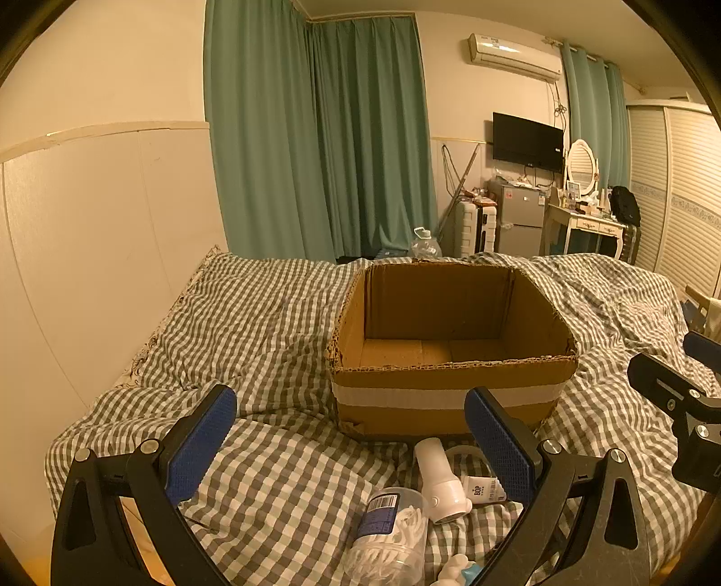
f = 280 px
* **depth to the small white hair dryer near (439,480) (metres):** 0.230
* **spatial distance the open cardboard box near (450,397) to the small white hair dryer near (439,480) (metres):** 0.088
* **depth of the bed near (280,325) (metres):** 0.556
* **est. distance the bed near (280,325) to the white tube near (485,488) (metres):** 0.467
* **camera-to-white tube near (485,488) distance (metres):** 0.223
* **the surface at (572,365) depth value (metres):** 0.220
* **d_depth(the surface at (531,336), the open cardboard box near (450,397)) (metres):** 0.090
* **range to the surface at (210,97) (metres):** 0.696
